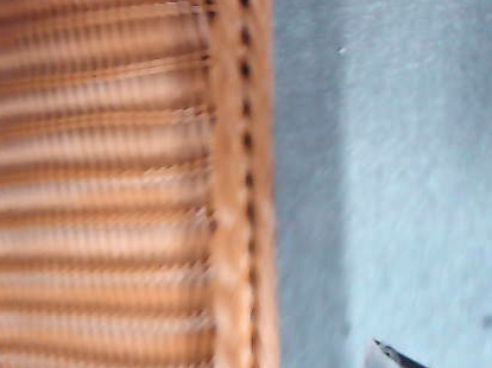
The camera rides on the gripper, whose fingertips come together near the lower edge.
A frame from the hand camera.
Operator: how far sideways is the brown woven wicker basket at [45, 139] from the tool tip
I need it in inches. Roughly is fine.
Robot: Maybe 3 inches to the left.
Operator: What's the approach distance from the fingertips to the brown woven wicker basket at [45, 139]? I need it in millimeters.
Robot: 133 millimeters.
